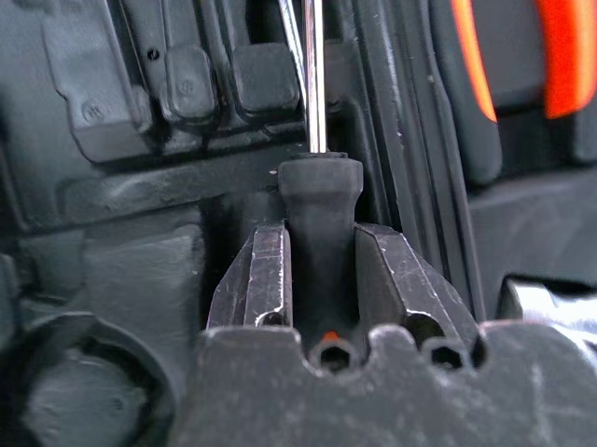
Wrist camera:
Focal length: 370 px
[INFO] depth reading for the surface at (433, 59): 4 inches.
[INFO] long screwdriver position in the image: (317, 215)
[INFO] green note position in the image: Not in view.
